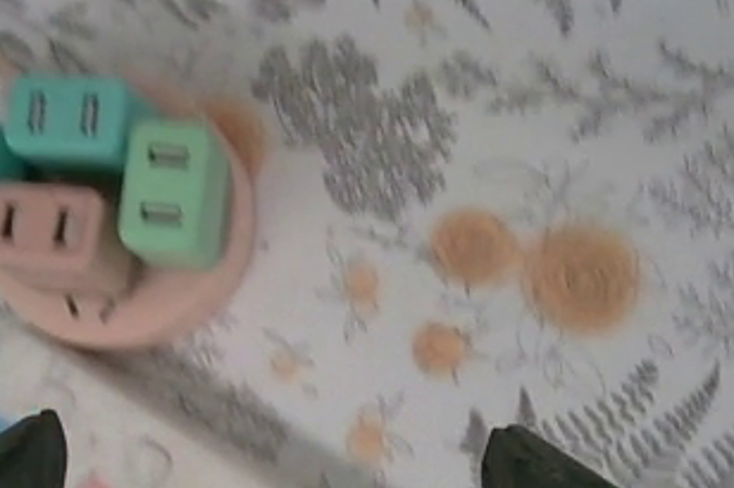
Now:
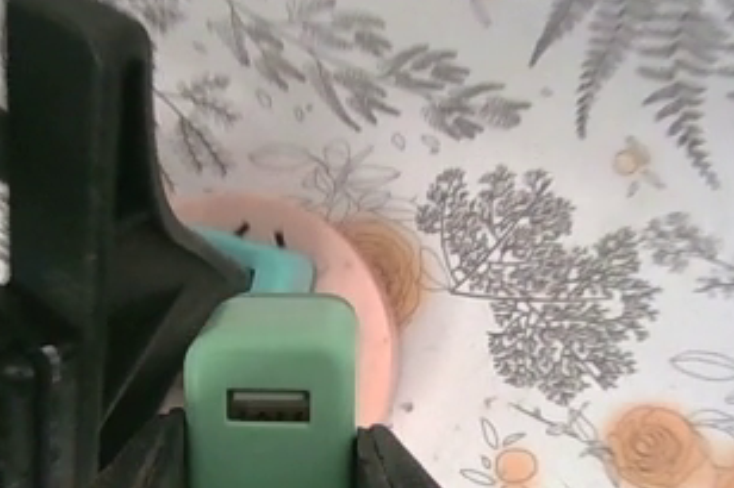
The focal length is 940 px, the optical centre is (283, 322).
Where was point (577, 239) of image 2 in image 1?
[384, 85]
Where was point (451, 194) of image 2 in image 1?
[277, 66]
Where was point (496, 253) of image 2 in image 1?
[320, 107]
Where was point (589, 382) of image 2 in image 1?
[410, 200]
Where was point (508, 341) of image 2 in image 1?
[340, 177]
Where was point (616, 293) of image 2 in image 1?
[421, 123]
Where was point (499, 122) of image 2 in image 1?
[309, 4]
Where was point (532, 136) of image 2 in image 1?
[337, 11]
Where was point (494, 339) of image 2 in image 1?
[328, 178]
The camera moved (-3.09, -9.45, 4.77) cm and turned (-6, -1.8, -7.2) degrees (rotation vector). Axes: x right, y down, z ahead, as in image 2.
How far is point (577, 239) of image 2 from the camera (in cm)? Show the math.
Match in image 1: (384, 85)
Lens distortion: small
Without the rotation = (384, 85) rotated by (6, 1.8, 7.2) degrees = (454, -7)
Disparity in y = -7 - 239 = -246 px
Pixels from centre = -7 - 322 = -329 px
Depth = (focal length * move down - pixels from centre * move ahead) / disparity = (940 * (-9.45) - (-329) * 4.77) / (-246) = (-8883 - (-1569.33)) / (-246) = -7313.67 / (-246) = 29.7 cm
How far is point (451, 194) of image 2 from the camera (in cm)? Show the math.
Match in image 1: (277, 66)
Lens distortion: small
Without the rotation = (277, 66) rotated by (6, 1.8, 7.2) degrees = (346, -40)
Disparity in y = -40 - 194 = -234 px
Pixels from centre = -40 - 322 = -362 px
Depth = (focal length * move down - pixels from centre * move ahead) / disparity = (940 * (-9.45) - (-362) * 4.77) / (-234) = (-8883 - (-1726.74)) / (-234) = -7156.26 / (-234) = 30.6 cm
